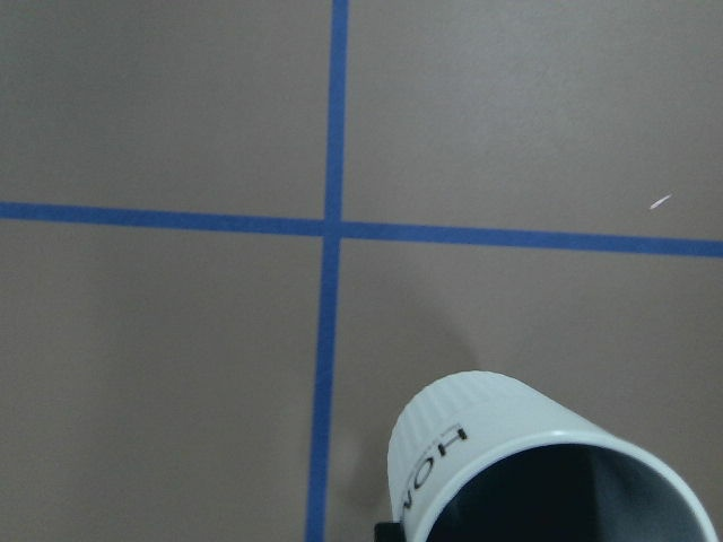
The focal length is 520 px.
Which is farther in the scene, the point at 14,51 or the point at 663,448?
the point at 14,51

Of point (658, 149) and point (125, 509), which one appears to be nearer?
point (125, 509)

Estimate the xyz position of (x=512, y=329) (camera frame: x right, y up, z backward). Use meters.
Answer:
(0.083, -0.033, -0.289)

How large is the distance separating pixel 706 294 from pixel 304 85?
25.8 centimetres

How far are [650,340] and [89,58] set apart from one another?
14.14 inches

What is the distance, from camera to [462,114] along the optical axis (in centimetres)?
30.6

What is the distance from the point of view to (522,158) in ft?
0.99

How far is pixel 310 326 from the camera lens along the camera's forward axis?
28.7 centimetres

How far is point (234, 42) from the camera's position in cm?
31.0

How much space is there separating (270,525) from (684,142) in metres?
0.32

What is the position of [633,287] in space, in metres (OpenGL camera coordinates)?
(0.151, -0.010, -0.293)

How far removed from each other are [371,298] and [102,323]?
5.81 inches

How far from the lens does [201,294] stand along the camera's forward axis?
0.29 metres

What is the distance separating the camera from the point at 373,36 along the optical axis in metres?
0.31

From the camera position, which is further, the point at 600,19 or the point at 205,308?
the point at 600,19

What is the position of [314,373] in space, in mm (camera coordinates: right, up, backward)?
(-26, -56, -284)

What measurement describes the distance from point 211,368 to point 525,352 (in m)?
0.17

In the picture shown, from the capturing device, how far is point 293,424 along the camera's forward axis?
0.917 ft

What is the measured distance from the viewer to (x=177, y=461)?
276mm

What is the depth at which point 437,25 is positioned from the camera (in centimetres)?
31.3

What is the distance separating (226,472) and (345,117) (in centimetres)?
20.7
